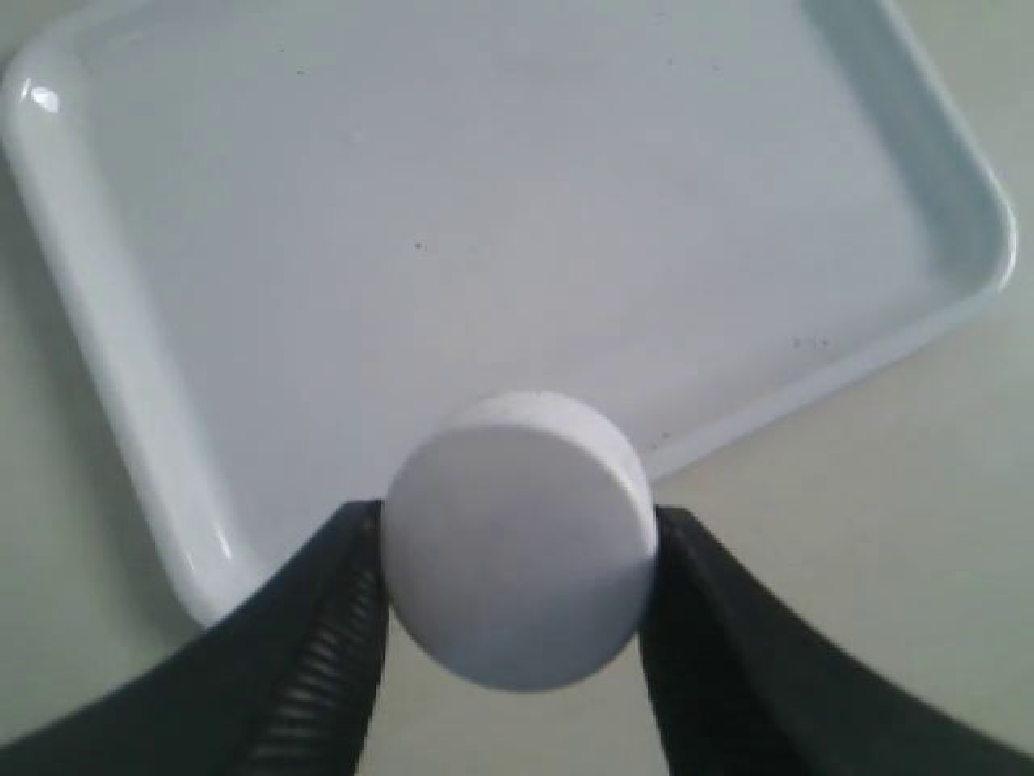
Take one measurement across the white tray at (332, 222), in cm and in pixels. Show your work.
Actual size ≈ 26.3 cm
Edge pixels: (79, 336), (923, 63)
Size in pixels = sqrt((923 - 79)^2 + (336 - 63)^2) = 887 px
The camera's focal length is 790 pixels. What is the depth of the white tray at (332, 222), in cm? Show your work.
Depth = focal length * actual size / size in pixels = 790 * 26.3 / 887 = 23.4 cm
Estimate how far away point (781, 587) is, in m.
0.219
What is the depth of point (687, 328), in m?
0.230
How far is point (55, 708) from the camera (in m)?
0.210
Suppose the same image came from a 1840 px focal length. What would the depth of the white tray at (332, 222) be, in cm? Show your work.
Depth = focal length * actual size / size in pixels = 1840 * 26.3 / 887 = 54.6 cm
